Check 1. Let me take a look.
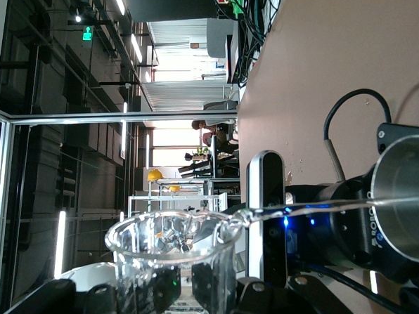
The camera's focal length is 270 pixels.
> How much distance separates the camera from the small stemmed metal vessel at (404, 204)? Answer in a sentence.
The distance between the camera and the small stemmed metal vessel at (404, 204) comes out to 13.9 cm.
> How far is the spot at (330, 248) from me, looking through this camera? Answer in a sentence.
The camera is separated from the spot at (330, 248) by 18.6 cm.
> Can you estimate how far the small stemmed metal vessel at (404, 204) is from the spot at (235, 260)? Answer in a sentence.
Going straight from the spot at (235, 260) to the small stemmed metal vessel at (404, 204) covers 9.7 cm.
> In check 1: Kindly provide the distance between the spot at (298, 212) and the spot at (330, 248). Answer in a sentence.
distance from the spot at (298, 212) to the spot at (330, 248) is roughly 3.4 cm
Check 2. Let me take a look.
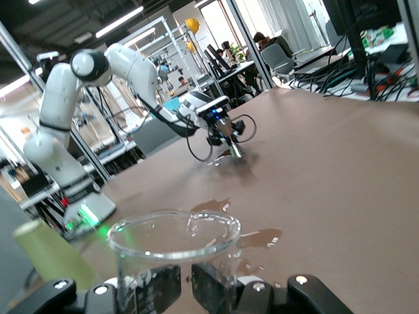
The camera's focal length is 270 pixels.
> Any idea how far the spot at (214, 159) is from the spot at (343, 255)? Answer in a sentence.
The real-world distance between the spot at (214, 159) and the spot at (343, 255) is approximately 68.3 cm.
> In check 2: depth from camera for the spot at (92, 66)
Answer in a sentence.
From the lens, the spot at (92, 66) is about 90.8 cm away.
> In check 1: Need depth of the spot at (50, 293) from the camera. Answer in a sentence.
The depth of the spot at (50, 293) is 9.4 cm.
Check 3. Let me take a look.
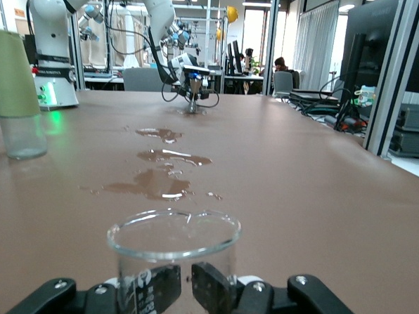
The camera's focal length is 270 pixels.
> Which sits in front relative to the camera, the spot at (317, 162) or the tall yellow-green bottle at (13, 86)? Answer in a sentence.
For the spot at (317, 162) versus the tall yellow-green bottle at (13, 86), closer to the camera is the tall yellow-green bottle at (13, 86).
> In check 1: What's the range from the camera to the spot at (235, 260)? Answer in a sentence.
The spot at (235, 260) has a depth from the camera of 10.9 cm.
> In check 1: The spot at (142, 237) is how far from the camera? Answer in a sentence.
Looking through the camera, the spot at (142, 237) is about 12.5 cm away.
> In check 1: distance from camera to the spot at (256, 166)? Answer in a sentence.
The distance between the camera and the spot at (256, 166) comes out to 20.5 cm.
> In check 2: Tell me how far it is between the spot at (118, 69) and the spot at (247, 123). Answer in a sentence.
From the spot at (118, 69) to the spot at (247, 123) it is 59.0 cm.
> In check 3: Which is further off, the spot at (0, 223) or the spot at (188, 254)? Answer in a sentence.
Ranking the spot at (0, 223) and the spot at (188, 254) by depth, the farther comes out as the spot at (0, 223).
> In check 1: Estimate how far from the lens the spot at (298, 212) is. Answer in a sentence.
The camera is separated from the spot at (298, 212) by 18.6 cm.
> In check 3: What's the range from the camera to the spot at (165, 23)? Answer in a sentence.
The distance between the lens and the spot at (165, 23) is 105.1 cm.
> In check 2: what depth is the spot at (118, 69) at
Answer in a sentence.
The distance between the lens and the spot at (118, 69) is 95.1 cm.
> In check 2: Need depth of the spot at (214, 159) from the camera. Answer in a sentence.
Seen from the camera, the spot at (214, 159) lies at a depth of 103.3 cm.
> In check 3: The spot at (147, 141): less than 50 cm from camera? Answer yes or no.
No.
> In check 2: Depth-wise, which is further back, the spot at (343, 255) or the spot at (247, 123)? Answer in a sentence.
As for the spot at (343, 255) and the spot at (247, 123), the farther away is the spot at (247, 123).
